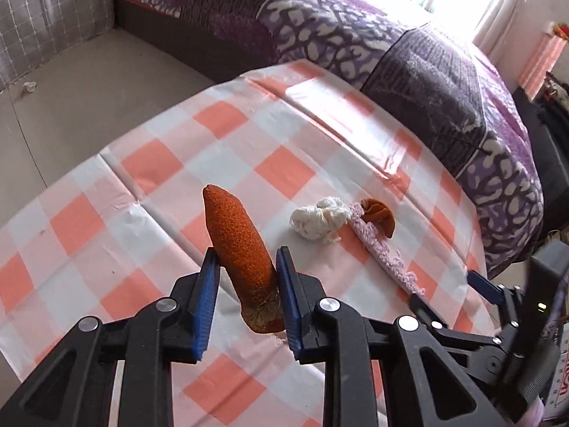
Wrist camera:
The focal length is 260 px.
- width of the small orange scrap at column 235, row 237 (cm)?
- 2.0 cm
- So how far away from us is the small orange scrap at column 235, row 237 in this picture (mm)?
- 110 mm
